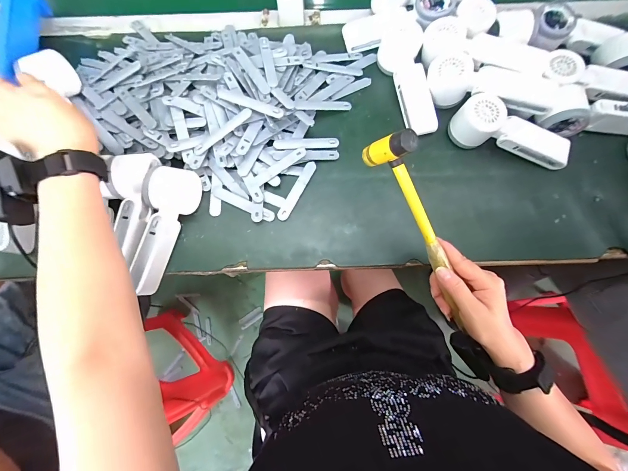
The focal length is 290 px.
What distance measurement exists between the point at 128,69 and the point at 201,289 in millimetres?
810

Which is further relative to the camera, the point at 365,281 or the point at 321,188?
the point at 365,281

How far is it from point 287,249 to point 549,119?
409 mm

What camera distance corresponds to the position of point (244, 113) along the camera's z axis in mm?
395

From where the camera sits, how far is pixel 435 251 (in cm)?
32.9

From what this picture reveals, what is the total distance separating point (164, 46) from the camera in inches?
18.47

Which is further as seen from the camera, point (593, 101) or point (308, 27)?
point (308, 27)

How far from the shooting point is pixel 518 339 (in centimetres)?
32.6

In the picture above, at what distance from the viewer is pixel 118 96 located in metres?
0.426

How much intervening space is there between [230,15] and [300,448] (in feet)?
2.748

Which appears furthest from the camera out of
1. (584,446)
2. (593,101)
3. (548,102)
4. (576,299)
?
(576,299)

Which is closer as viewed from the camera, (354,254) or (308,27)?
(354,254)

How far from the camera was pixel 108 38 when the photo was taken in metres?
0.491

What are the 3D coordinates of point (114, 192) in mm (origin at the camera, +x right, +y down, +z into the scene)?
(-261, -56, 379)

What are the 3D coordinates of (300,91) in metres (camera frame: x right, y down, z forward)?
(-0.020, -0.215, 0.432)

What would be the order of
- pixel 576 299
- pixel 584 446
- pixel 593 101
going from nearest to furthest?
pixel 584 446
pixel 593 101
pixel 576 299

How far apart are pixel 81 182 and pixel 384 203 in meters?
0.351

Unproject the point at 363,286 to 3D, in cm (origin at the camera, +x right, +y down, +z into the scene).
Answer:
(10.9, 11.1, 63.2)

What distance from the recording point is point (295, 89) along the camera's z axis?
16.93 inches

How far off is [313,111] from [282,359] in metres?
0.399

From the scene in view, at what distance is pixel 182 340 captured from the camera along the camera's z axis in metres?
0.917

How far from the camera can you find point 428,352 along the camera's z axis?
20.01 inches

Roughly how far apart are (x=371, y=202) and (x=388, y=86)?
7.89 inches
